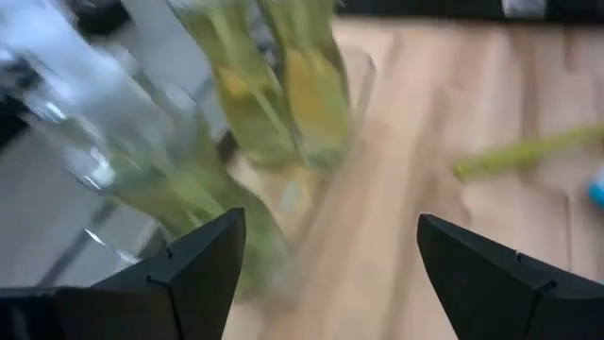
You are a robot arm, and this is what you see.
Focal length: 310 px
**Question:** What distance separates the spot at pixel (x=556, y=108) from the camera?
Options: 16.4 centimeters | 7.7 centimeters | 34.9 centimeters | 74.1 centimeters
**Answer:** 34.9 centimeters

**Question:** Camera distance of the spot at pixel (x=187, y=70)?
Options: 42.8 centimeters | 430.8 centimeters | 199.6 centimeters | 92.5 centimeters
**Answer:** 199.6 centimeters

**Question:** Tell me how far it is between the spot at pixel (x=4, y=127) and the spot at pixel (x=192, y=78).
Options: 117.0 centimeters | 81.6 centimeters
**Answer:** 117.0 centimeters

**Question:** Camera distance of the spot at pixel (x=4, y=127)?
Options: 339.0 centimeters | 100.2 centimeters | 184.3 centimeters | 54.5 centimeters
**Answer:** 184.3 centimeters

